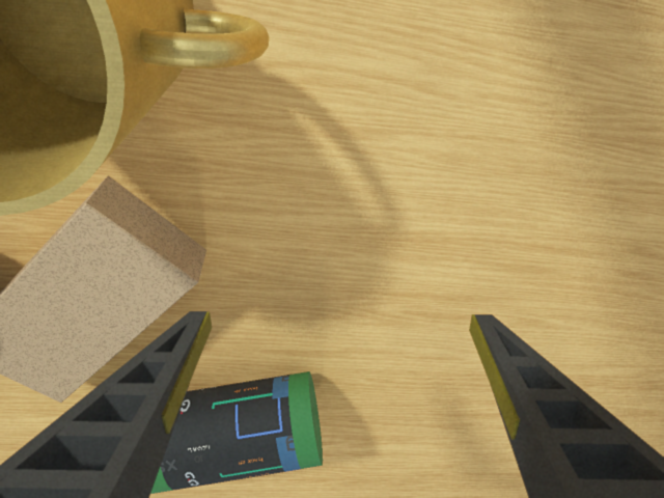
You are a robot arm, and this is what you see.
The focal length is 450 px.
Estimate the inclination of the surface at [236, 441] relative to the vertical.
About 50°.
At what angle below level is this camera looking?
About 57°.
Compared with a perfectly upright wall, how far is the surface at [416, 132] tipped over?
About 90°.
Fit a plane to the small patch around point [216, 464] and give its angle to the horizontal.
About 16°.
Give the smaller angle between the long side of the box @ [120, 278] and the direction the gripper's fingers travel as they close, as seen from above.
About 41°.
